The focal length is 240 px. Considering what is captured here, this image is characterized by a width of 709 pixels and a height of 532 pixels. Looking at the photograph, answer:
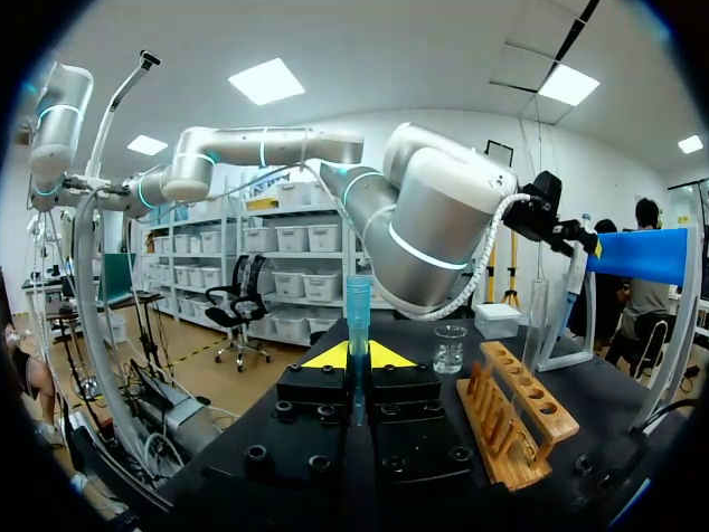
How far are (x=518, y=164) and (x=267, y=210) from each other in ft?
8.990

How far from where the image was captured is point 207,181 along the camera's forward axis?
1.581ft

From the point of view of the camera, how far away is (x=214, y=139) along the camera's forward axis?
0.443 m

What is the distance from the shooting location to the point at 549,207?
0.812ft

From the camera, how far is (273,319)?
2141 mm

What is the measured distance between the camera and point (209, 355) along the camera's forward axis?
1836 millimetres

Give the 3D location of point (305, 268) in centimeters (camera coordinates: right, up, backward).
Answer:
(-51.2, -3.0, -245.2)

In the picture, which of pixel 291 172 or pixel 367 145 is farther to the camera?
pixel 291 172

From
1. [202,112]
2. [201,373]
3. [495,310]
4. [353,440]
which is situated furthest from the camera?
[202,112]

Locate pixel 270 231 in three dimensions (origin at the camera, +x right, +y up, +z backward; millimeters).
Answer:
(-809, 322, -2145)

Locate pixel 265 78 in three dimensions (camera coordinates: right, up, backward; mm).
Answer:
(-854, 1746, -1579)

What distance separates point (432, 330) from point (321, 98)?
2.543 meters

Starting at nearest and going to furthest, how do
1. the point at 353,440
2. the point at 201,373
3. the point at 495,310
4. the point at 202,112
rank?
the point at 353,440, the point at 495,310, the point at 201,373, the point at 202,112

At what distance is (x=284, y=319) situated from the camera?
2.138 meters

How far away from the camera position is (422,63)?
1433mm

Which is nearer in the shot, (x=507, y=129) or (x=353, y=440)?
(x=353, y=440)

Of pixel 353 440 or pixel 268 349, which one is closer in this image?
pixel 353 440

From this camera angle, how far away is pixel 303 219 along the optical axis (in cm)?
246.9

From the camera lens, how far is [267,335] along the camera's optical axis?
7.254ft

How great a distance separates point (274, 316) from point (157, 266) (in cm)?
242.4

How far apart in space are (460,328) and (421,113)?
2645mm

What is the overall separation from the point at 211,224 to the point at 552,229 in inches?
128.16

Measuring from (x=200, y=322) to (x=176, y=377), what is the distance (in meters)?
1.251
